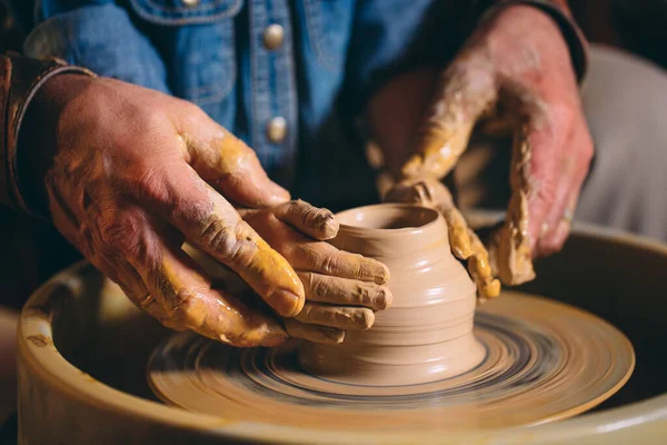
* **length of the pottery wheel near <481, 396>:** 30 centimeters.
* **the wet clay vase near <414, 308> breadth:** 11 centimeters.
